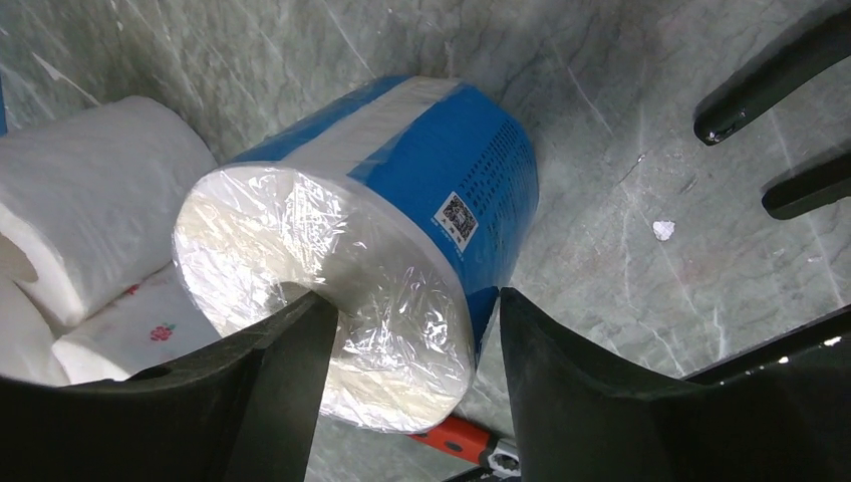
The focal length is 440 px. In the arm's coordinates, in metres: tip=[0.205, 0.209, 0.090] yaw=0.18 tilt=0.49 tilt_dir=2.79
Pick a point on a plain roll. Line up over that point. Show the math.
Plain roll: at (101, 170)
Going straight down, the gripper lands at: (416, 293)
Error right in the image ≈ -0.188 m
Error up in the image ≈ 0.002 m
Image right, in the arm's axes = (cos(yaw), sin(yaw)) = (cos(0.18), sin(0.18)) = (0.984, 0.179)
Image up, in the arm's axes = (-sin(yaw), cos(yaw)) = (-0.179, 0.984)
Move = error right · image right + error up · image up = -0.188 · (0.984, 0.179) + 0.002 · (-0.179, 0.984) = (-0.185, -0.032) m
New position = tip + move = (0.205, 0.209) + (-0.185, -0.032) = (0.020, 0.177) m
Length of the move = √((-0.185)² + (-0.032)²) = 0.188 m
Lined up already (within 0.02 m)? 0.188 ≥ 0.02, so no
